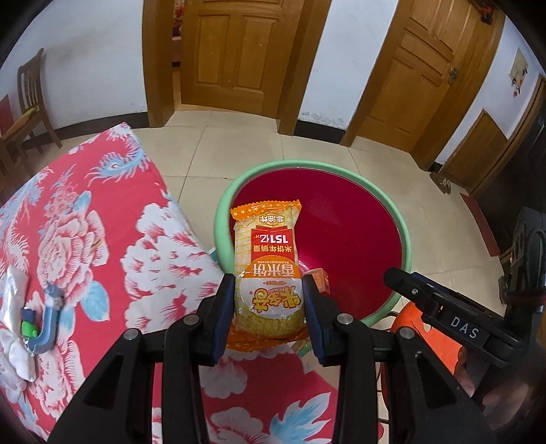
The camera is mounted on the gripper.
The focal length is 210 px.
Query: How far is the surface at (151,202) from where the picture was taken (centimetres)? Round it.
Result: Depth: 19 centimetres.
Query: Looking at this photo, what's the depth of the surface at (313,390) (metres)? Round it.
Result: It's 0.12 metres away.
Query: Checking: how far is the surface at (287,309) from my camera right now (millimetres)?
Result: 101 millimetres.
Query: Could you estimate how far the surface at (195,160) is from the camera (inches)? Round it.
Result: It's roughly 41 inches from the lens.
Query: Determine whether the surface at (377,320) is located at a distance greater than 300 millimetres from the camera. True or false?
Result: False
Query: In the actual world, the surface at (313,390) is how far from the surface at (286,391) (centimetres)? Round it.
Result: That's roughly 2 centimetres.
